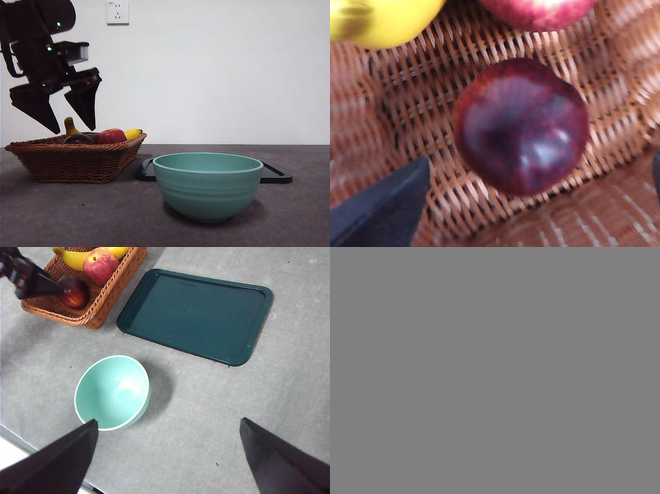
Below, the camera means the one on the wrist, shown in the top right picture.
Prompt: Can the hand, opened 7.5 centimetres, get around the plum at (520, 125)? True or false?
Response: True.

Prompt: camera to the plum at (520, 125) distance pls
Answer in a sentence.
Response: The camera is 13.7 centimetres from the plum at (520, 125).

